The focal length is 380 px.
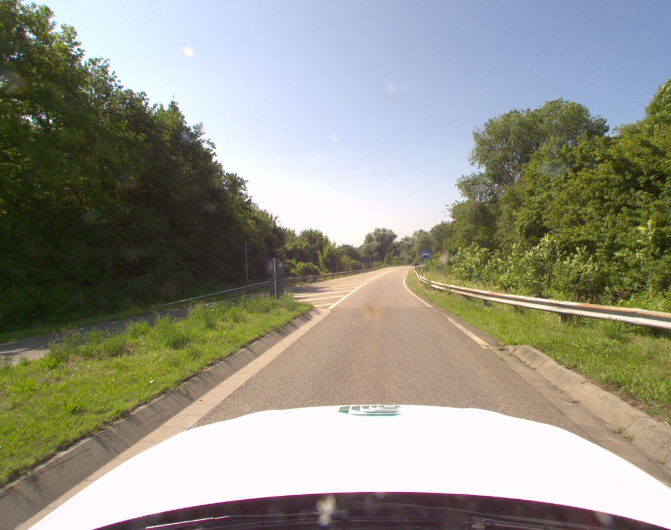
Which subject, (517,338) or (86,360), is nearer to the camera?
(86,360)

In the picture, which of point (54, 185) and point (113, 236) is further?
point (113, 236)

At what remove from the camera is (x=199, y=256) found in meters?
26.8

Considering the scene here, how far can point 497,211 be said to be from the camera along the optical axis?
33.8 meters

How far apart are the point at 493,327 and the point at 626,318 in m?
2.76

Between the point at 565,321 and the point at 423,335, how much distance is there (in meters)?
3.99

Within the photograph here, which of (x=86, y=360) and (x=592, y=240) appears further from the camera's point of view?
(x=592, y=240)

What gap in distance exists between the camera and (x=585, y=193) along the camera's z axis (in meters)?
14.4

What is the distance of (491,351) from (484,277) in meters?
17.1

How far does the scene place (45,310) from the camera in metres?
15.8

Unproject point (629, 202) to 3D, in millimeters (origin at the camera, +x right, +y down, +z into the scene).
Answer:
(10767, -2238, 13124)

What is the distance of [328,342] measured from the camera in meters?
7.49

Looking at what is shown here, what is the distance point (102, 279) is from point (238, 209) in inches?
434

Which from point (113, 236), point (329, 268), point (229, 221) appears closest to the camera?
point (113, 236)

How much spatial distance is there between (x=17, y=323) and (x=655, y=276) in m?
20.6

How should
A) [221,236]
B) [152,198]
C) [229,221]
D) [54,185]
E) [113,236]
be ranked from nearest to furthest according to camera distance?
[54,185] < [113,236] < [152,198] < [221,236] < [229,221]

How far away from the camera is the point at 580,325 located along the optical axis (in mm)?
9314

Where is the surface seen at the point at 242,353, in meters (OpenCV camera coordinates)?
(-1.48, 1.42, 6.35)

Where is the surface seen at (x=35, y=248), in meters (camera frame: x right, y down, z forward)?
(-12.14, -0.69, 16.58)

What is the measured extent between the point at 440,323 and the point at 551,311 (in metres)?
2.91

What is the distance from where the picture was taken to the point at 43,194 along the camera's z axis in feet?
55.0

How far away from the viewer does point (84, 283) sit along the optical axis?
20.4m

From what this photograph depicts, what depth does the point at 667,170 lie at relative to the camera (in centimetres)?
1185
